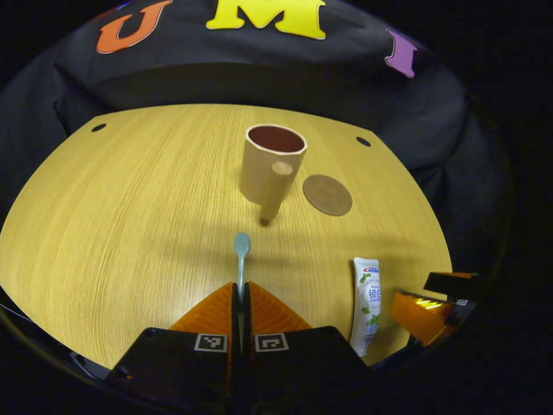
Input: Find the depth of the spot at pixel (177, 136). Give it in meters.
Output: 0.299 meters, roughly.
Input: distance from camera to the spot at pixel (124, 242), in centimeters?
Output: 15.3 centimeters, roughly.
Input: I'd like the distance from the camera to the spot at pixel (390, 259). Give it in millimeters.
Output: The spot at pixel (390, 259) sits about 234 millimeters away.
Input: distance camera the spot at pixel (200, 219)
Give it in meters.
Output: Looks like 0.201 meters.
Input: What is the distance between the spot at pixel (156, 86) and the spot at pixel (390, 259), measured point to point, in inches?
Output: I'd say 29.0 inches.
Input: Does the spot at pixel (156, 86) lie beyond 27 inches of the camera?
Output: no
